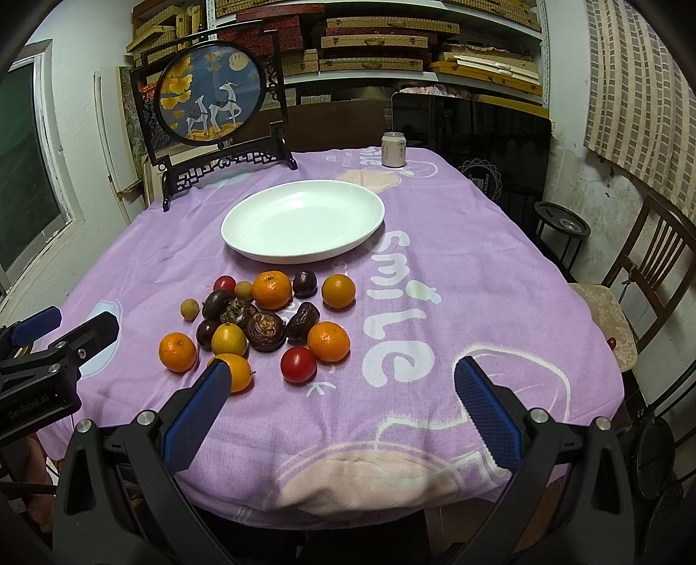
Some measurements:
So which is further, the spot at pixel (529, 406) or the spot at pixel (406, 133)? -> the spot at pixel (406, 133)
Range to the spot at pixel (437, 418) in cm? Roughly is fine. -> 18 centimeters
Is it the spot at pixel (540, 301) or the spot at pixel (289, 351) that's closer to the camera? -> the spot at pixel (289, 351)
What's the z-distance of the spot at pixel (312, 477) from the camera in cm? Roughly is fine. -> 15 centimeters
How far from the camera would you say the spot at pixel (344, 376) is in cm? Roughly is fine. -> 22 centimeters
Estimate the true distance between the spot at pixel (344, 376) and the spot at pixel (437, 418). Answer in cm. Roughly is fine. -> 9 centimeters
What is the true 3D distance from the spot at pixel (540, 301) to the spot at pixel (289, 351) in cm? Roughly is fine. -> 29 centimeters
